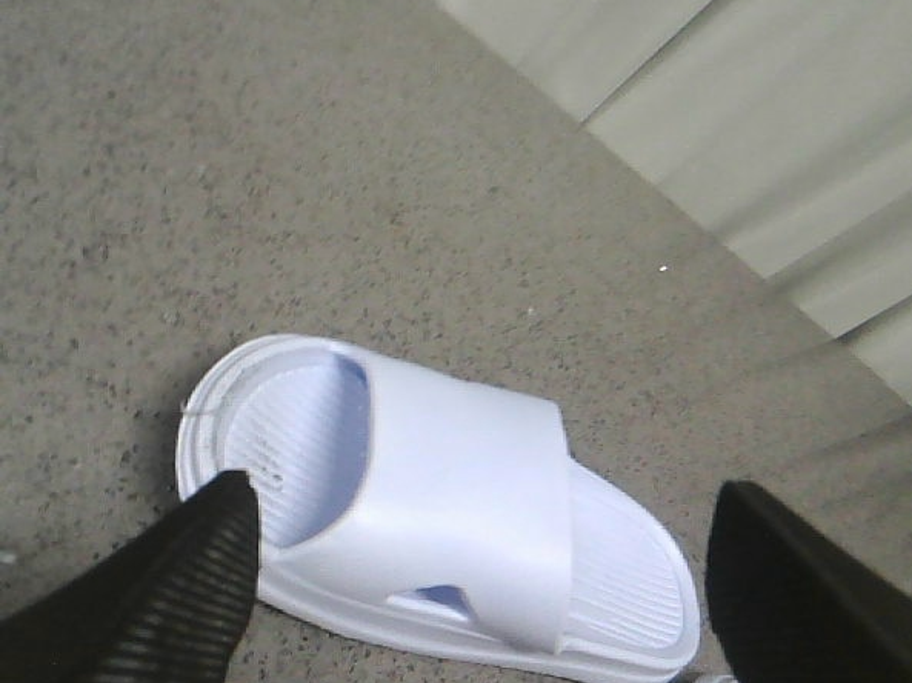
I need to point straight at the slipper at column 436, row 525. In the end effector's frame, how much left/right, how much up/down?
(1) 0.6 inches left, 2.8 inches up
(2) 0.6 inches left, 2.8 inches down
(2) 0.6 inches left, 2.8 inches down
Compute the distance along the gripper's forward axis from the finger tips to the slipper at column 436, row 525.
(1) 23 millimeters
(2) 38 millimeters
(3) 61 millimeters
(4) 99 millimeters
(4) 99 millimeters
